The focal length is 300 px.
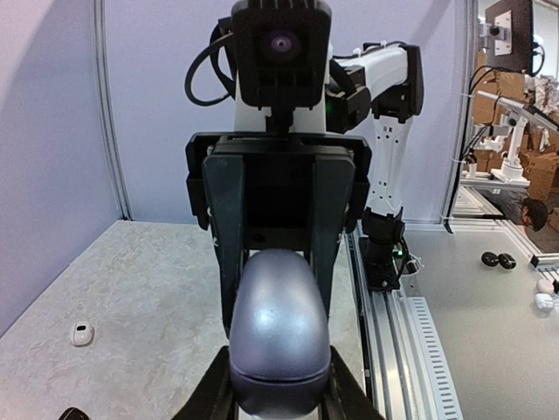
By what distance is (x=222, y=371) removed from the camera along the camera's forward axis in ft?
0.247

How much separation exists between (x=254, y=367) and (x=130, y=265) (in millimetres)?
694

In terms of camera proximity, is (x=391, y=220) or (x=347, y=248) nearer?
(x=391, y=220)

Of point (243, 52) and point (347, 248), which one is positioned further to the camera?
point (347, 248)

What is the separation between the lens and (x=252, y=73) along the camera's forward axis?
10.8 cm

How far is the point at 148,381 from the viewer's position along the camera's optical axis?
0.378 metres

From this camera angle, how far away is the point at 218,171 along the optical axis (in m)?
0.131

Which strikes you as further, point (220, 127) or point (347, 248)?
point (220, 127)

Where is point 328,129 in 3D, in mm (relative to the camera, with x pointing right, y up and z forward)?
(46, 67, 254)

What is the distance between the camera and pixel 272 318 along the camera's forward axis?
0.229 feet

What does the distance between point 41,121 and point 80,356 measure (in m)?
0.539

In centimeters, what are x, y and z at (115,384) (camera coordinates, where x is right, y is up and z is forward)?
(-25.4, -28.1, 36.2)

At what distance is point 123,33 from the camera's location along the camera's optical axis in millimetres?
690

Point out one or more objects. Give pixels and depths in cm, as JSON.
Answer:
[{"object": "case", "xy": [279, 336], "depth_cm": 6.6}]

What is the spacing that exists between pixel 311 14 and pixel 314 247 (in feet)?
0.288

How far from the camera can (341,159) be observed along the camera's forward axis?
0.446 ft

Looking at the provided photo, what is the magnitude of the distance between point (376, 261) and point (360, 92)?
0.454m

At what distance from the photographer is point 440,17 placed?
0.575 meters
